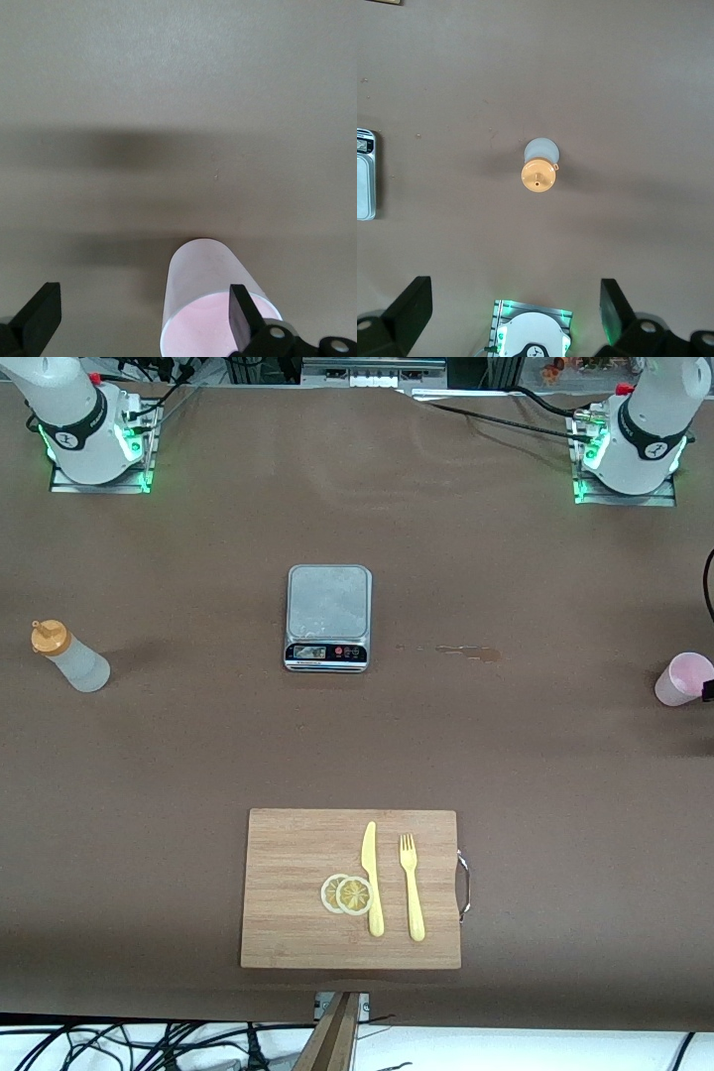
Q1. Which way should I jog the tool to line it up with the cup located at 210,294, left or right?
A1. Right

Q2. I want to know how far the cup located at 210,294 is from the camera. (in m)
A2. 0.161 m

